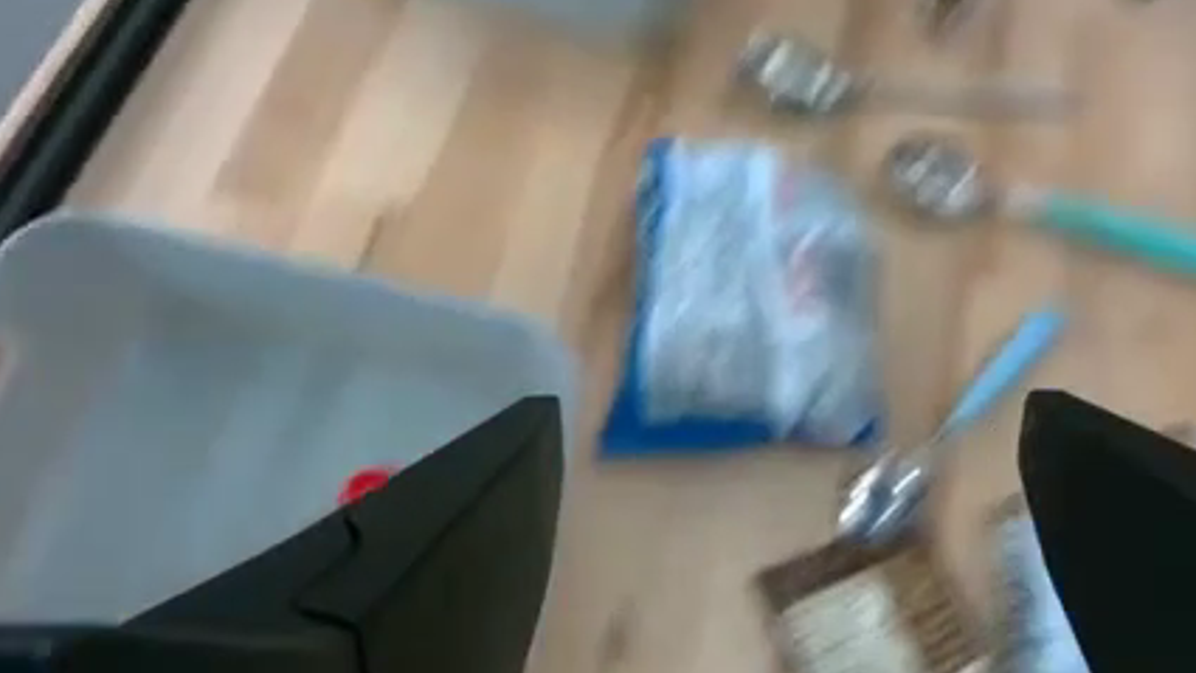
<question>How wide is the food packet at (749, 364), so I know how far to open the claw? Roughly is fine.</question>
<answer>10 centimetres</answer>
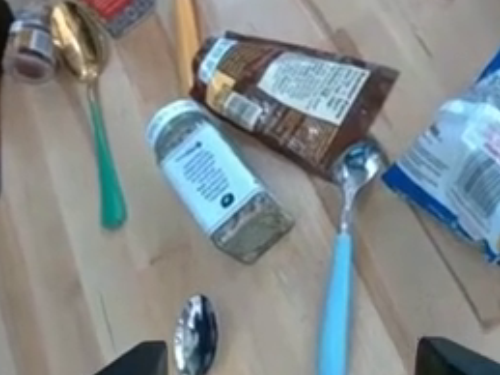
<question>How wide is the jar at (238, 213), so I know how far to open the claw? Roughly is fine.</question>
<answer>4 centimetres</answer>
